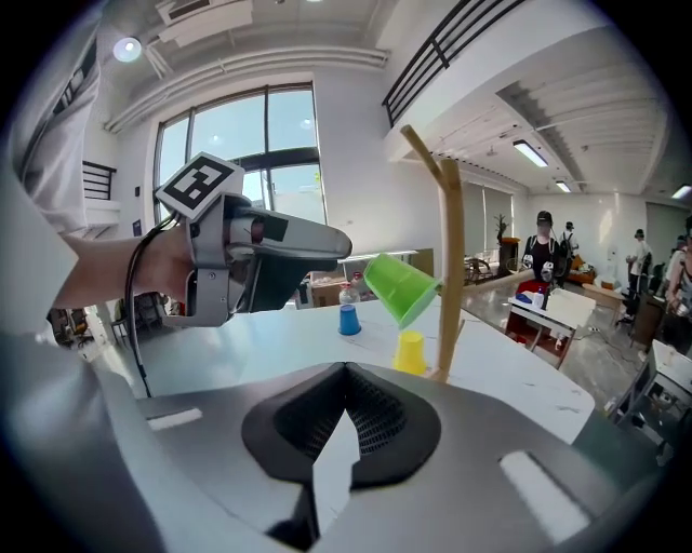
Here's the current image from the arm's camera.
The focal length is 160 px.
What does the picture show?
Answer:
A fisheye view of a bright room where a gripper device is held near a tilted green cup by a wooden stand, with blue and yellow cups on a white table.
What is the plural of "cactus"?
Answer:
Cacti or cactuses
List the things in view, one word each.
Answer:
cups, table, gripper, window, wall, railing, people, lights, marker, cable
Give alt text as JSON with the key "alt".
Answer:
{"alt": "Wide-angle view of a handheld gripper near a green cup and a wooden stand on a white table, with people in the background"}
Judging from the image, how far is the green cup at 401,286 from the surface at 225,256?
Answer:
roughly 16.6 cm
